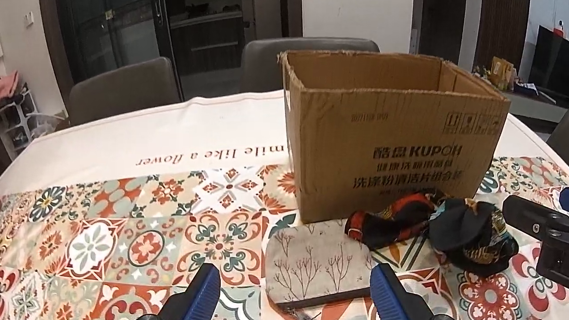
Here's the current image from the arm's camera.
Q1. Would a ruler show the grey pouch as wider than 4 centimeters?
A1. Yes

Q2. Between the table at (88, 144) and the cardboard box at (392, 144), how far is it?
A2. 62 centimeters

